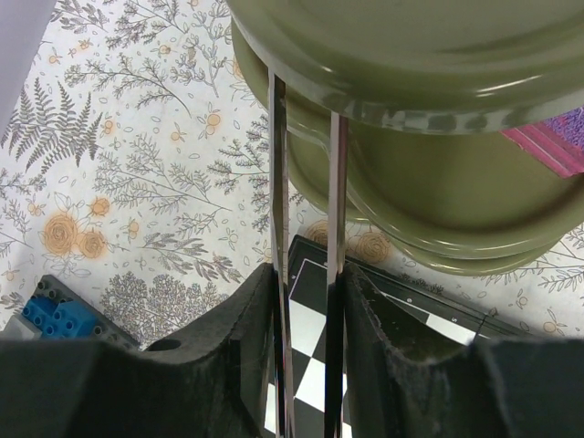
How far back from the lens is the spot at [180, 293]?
0.373 m
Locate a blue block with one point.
[61, 315]
